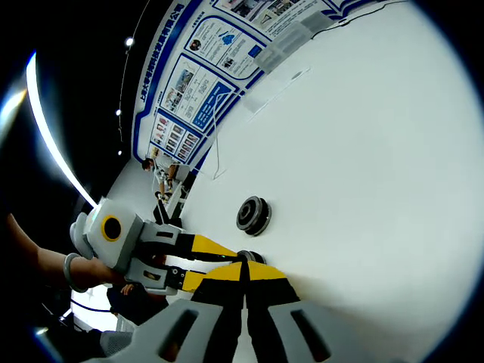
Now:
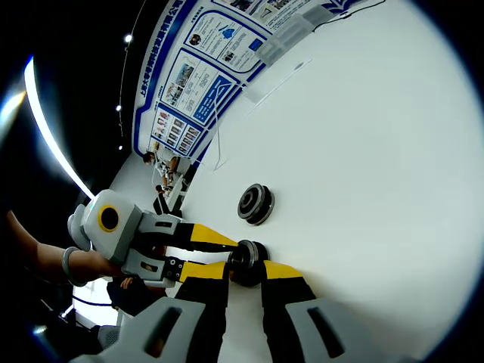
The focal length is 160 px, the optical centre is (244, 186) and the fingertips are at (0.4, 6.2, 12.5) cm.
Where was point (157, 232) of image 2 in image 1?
[158, 242]
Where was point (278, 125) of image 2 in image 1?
[275, 135]
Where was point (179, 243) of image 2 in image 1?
[180, 253]
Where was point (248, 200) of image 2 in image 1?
[246, 212]
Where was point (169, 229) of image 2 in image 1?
[171, 239]
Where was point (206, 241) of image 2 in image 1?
[206, 252]
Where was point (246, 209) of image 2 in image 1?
[245, 220]
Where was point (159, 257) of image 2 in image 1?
[161, 266]
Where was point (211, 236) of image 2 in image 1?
[211, 246]
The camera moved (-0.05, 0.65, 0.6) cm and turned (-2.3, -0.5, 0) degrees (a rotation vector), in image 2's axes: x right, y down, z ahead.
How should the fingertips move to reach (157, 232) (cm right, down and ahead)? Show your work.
Match in image 1: (158, 242)
Lens distortion: too large to triangulate
Depth by eye: about 14.9 cm
Right of the camera: about -9.4 cm
Down from the camera: about 4.9 cm
From the fingertips = (right, down, depth) - fingertips = (-9.4, 4.9, 14.9) - (0.4, 6.2, 12.5) = (-9.8, -1.3, 2.4) cm
Between the fingers? no
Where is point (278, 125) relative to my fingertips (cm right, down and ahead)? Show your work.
Match in image 1: (275, 135)
Lens distortion: small
Without the rotation = (275, 135) rotated by (2.3, 0.5, 0) degrees = (277, 128)
Parallax in y = 128 - 125 = 3 px, too small to triangulate
Depth by eye: about 25.3 cm
Right of the camera: about 5.7 cm
Down from the camera: about -10.5 cm
From the fingertips = (right, down, depth) - fingertips = (5.7, -10.5, 25.3) - (0.4, 6.2, 12.5) = (5.3, -16.7, 12.8) cm
Between the fingers? no
